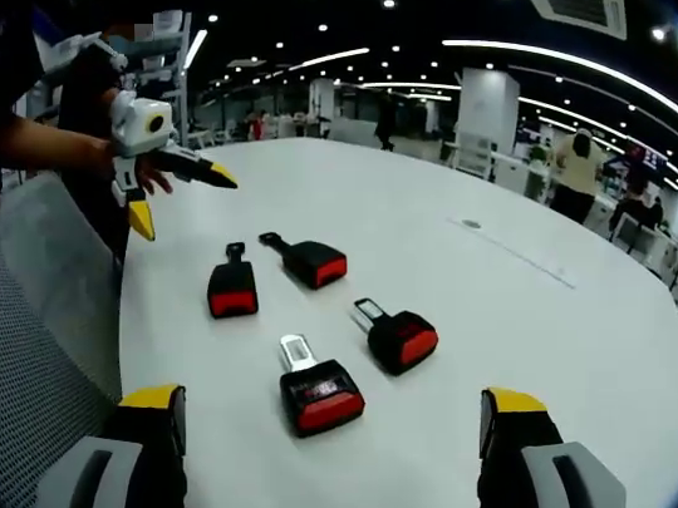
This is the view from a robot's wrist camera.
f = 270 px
the spot at (271, 192) camera range (inches):
24
the spot at (216, 460) camera range (inches):
5
the spot at (501, 220) camera range (inches):
23
the spot at (131, 131) camera range (inches):
9
the spot at (360, 335) camera range (inches):
10
